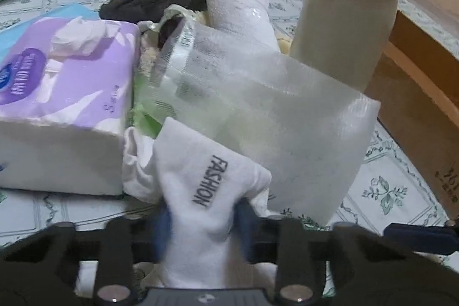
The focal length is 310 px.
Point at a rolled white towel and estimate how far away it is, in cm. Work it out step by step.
Location: (239, 1)
Edges: (208, 19), (268, 8)
Span in the image = √((268 − 208)² + (19 − 8)²) = 61 px
True span ≈ 5.2 cm
Depth = focal length × true span / span in the image = 310 × 5.2 / 61 = 26.4 cm
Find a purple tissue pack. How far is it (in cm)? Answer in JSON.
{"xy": [55, 106], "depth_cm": 15.1}
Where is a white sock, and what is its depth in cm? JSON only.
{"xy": [210, 194], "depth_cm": 13.7}
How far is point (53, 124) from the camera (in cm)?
14.7
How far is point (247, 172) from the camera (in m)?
0.140
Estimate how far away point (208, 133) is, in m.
0.195
